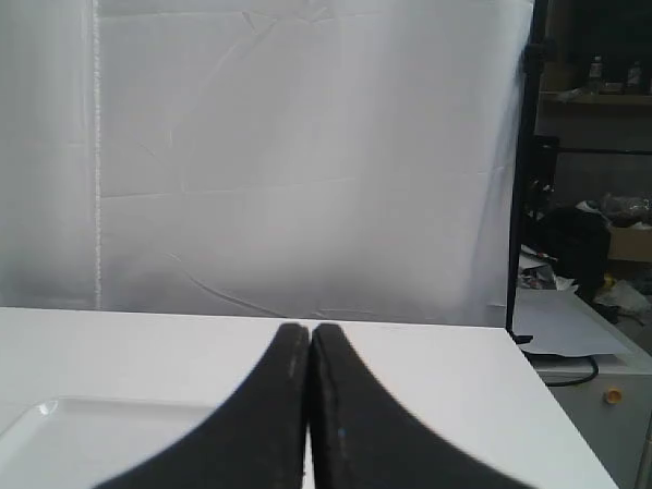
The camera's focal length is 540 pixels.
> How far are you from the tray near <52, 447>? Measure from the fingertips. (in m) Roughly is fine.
0.44 meters
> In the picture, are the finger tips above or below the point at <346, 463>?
above
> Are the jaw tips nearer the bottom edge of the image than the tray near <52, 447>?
no
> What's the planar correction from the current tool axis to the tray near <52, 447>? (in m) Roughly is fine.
left by 0.21 meters, down by 0.26 meters
